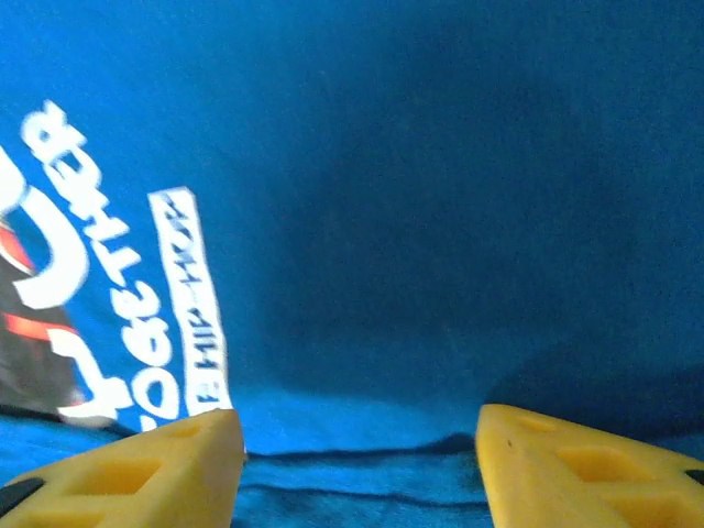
(1) I'm the arm. In my wrist camera, how far is the blue t-shirt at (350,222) above or below where I'm pointing?
A. 4 cm up
B. 4 cm down
Solution: A
(2) Where along the depth axis is the blue t-shirt, counting from the camera?
A. 9 cm
B. 15 cm
Solution: A
